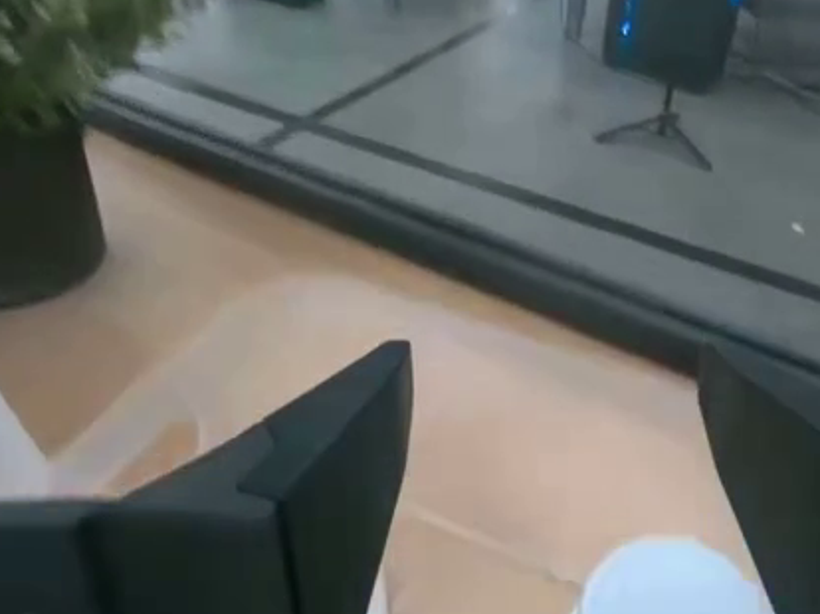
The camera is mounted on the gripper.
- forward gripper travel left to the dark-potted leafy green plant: 0.098 m.
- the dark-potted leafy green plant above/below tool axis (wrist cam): 0.064 m up.
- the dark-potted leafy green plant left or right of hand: Left.
